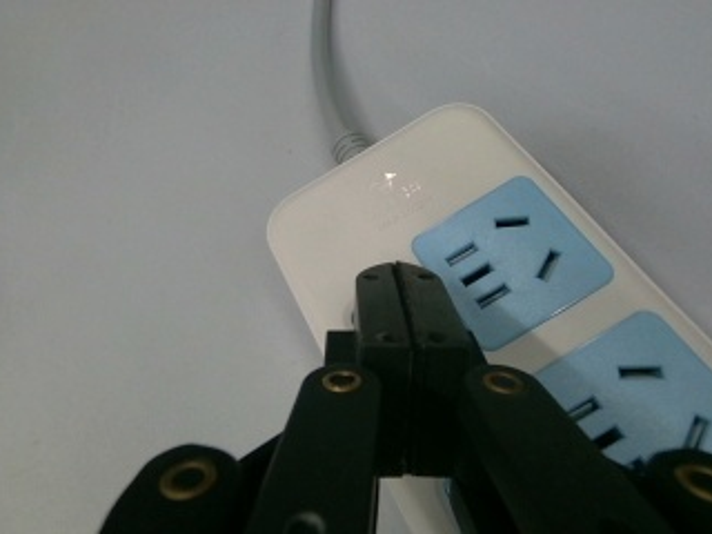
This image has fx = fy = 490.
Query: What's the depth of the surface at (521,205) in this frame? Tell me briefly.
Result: About 11.8 cm.
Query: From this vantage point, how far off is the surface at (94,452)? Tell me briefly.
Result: That's 15.1 cm.
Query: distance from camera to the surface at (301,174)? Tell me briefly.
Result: I'd estimate 17.6 cm.
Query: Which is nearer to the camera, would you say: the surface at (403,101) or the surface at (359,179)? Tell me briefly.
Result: Should be the surface at (359,179).
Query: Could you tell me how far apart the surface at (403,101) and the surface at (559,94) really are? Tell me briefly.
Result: About 5.3 cm apart.
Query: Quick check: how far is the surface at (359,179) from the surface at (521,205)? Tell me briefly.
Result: Looks like 4.3 cm.
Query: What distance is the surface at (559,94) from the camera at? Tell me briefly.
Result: Approximately 16.2 cm.
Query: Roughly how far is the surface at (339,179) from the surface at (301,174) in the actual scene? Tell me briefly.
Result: It's about 4.5 cm.
